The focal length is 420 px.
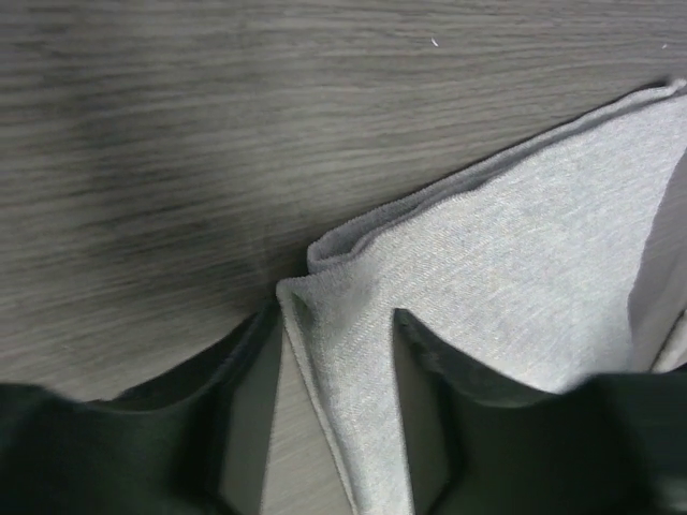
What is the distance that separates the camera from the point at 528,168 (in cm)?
19.2

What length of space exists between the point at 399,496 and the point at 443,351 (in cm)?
19.8

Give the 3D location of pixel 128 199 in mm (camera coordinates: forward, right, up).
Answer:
(112, -58, 16)

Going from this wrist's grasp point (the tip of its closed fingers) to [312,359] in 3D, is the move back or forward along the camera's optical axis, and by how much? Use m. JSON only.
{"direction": "forward", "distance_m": 0.019}

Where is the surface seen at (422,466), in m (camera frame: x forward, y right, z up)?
(0.097, 0.018, -0.048)

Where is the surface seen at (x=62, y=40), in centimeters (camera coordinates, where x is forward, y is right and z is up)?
(9.1, -6.2, 4.8)

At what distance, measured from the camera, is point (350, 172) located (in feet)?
0.476

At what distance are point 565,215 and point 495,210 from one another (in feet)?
0.204

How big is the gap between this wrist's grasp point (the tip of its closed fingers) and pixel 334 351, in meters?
0.028

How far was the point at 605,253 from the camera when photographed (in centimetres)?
27.9

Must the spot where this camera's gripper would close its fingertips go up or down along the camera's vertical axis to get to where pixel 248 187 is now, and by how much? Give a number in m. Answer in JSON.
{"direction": "up", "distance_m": 0.040}

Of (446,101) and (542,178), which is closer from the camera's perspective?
(446,101)

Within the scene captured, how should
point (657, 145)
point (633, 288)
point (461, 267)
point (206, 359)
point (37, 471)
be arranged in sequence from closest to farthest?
point (37, 471) < point (206, 359) < point (461, 267) < point (657, 145) < point (633, 288)

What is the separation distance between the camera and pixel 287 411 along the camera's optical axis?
0.595 feet

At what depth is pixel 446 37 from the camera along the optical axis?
0.466 feet

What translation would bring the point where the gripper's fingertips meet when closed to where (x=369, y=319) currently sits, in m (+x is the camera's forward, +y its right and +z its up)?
(0.026, 0.014, -0.006)

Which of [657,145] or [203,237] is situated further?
[657,145]

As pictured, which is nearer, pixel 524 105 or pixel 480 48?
pixel 480 48

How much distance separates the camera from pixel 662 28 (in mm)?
205

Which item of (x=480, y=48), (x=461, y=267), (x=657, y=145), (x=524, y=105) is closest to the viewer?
(x=480, y=48)

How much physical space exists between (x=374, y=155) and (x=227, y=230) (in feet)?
0.186

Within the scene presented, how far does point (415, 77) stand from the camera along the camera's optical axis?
0.467ft

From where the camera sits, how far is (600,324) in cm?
31.8

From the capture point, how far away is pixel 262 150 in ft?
0.412

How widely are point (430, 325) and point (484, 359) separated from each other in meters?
0.063

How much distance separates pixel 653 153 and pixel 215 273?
264 millimetres

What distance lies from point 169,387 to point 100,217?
0.195 ft
